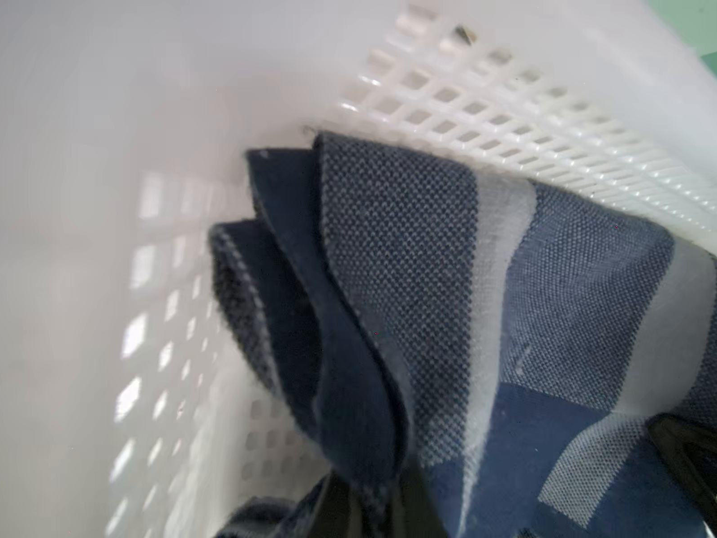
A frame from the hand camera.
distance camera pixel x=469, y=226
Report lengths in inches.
3.5
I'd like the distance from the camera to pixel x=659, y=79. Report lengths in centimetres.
6.6
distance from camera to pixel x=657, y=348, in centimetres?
14.7
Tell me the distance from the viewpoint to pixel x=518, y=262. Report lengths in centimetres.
11.2
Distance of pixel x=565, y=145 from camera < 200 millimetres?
yes
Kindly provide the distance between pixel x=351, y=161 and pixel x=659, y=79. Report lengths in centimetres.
7.6
